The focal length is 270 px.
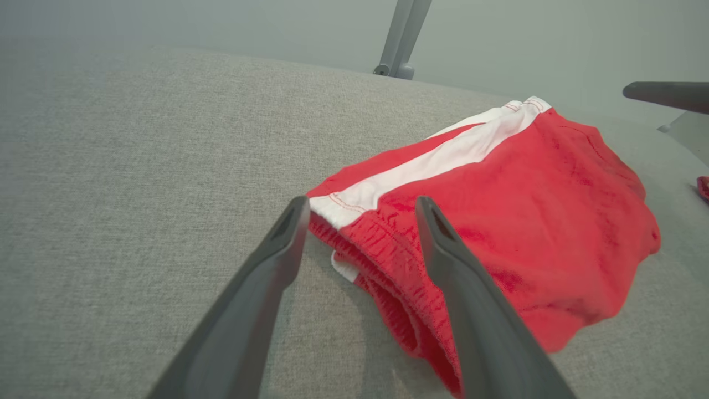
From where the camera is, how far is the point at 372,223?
0.418 ft

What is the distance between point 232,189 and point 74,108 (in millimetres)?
144

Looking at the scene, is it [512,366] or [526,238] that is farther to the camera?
[526,238]

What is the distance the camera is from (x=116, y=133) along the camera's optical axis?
0.597ft

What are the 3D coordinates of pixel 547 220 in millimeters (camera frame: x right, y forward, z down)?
(149, 206, 26)

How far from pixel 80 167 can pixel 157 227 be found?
72mm

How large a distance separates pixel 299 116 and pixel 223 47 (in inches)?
16.53

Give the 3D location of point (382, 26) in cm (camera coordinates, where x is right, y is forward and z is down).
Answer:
(5.4, 55.0, -33.2)

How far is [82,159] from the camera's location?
164mm

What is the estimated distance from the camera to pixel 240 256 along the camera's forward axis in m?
0.149

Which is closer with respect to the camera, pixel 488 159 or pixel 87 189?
pixel 87 189

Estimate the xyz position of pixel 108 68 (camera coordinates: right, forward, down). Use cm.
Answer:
(-22.0, 22.7, -10.5)

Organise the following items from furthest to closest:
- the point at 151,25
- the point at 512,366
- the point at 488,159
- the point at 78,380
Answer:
1. the point at 151,25
2. the point at 488,159
3. the point at 78,380
4. the point at 512,366

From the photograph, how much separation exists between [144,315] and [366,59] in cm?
59.7

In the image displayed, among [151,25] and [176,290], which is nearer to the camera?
[176,290]

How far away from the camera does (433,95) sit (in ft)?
1.017

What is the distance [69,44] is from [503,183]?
42.5 centimetres

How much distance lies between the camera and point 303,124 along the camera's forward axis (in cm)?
22.6

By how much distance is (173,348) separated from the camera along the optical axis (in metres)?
0.118

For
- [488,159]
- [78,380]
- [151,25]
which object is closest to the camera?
[78,380]

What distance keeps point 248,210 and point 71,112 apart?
15.9 cm

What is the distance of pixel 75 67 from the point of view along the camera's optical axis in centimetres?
22.0

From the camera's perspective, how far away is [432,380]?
0.434 ft
